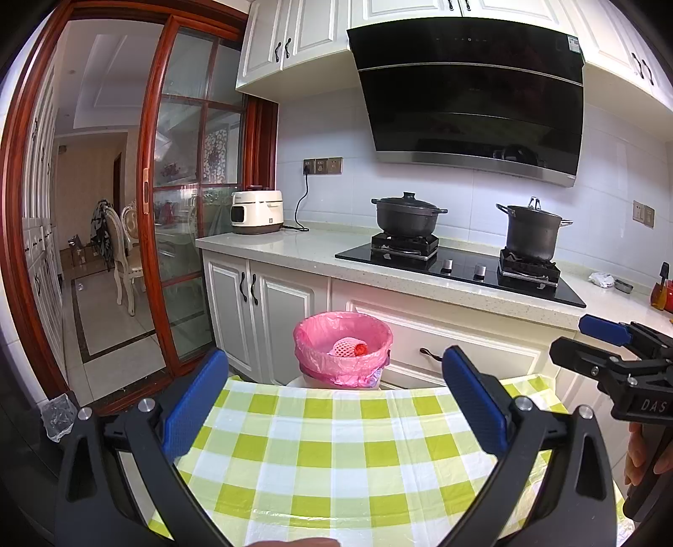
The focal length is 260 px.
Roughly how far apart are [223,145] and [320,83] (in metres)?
0.671

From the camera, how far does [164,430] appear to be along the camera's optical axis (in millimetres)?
61

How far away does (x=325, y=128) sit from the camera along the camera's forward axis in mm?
1284

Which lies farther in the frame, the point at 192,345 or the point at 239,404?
the point at 192,345

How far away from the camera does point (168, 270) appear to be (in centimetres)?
118.7

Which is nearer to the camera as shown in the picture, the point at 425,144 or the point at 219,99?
the point at 425,144

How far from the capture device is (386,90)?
2.695 feet

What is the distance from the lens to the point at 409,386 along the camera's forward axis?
74.3 cm

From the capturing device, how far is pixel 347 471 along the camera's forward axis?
1.084 feet

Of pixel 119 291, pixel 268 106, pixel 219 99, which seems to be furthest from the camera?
pixel 119 291

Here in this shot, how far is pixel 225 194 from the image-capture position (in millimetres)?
1421

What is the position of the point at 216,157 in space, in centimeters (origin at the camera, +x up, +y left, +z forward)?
(69.9, 70.0, 129.5)

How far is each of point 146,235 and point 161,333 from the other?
1.713ft

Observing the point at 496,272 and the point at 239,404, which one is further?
the point at 496,272

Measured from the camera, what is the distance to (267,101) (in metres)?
1.358

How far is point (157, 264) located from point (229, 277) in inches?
16.88

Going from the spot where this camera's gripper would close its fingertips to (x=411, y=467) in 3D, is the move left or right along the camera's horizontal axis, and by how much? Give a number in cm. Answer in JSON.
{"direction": "right", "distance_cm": 12.6}

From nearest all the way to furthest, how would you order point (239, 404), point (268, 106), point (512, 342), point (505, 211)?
point (239, 404)
point (512, 342)
point (505, 211)
point (268, 106)

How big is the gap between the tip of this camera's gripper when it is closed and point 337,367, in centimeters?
43.4

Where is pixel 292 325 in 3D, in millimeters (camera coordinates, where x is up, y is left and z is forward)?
(-180, 159, 945)

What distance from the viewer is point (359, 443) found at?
0.390 m

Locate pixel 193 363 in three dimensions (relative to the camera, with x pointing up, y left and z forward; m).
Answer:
(-0.522, 0.864, 1.346)

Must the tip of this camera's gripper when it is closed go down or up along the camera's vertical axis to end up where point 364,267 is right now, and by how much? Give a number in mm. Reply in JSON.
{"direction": "up", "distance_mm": 61}

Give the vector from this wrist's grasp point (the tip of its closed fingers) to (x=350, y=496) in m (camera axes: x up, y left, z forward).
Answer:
(-0.292, -0.022, 0.154)

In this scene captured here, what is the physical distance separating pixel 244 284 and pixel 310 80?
1.067m

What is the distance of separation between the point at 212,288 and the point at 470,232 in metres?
1.260

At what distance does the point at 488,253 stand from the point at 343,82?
110.0cm
